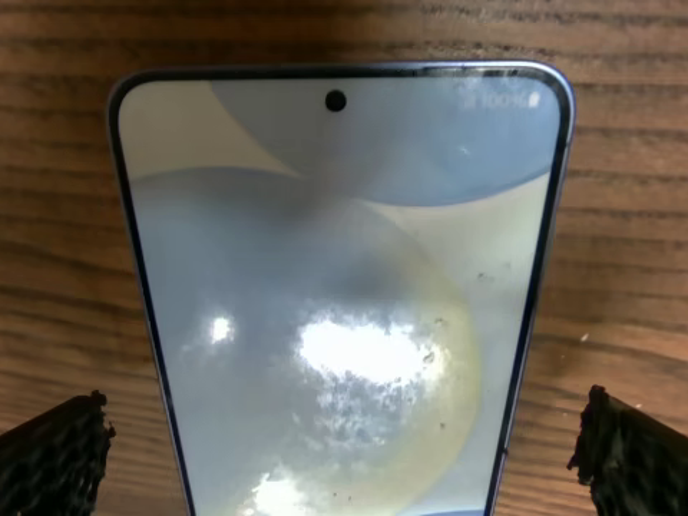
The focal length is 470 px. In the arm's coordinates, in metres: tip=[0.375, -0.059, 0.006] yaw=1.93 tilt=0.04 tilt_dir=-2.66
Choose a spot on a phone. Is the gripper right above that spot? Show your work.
Phone: pixel (341, 188)
Spot straight below the gripper: (323, 403)
Error right in the image ≈ 0.003 m
Error up in the image ≈ 0.048 m
Image right, in the arm's axes = (cos(yaw), sin(yaw)) = (cos(1.93), sin(1.93)) = (-0.352, 0.936)
Image up, in the arm's axes = (-sin(yaw), cos(yaw)) = (-0.936, -0.352)
Move = error right × image right + error up × image up = 0.003 × (-0.352, 0.936) + 0.048 × (-0.936, -0.352) = (-0.046, -0.014) m
Goal = tip + move = (0.375, -0.059) + (-0.046, -0.014) = (0.329, -0.073) m
Distance to move = √((-0.046)² + (-0.014)²) = 0.048 m
Lined up (within 0.02 m)? 0.048 ≥ 0.02, so no
